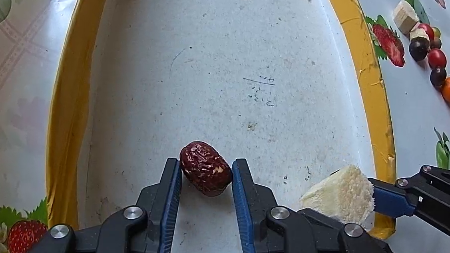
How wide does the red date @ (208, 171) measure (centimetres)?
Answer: ~1.9 cm
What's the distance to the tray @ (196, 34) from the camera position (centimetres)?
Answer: ~16.3 cm
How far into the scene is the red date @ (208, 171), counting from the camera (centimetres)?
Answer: ~11.3 cm
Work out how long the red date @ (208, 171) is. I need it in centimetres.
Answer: ~2.9 cm
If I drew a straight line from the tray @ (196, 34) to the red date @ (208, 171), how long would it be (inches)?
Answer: ~3.7 in
